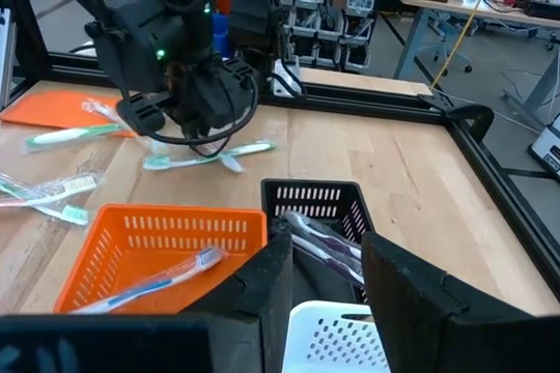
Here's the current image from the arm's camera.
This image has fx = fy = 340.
Relative to the toothbrush at (210, 257), is a rightward gripper move in the camera view a move toward or away from it? Format: JSON
Answer: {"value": "away from"}
Suppose the toothbrush at (210, 257) were carried across to the other side of the gripper. Would the gripper then be to the right of it, as the camera sees it? Format: JSON
Answer: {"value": "no"}
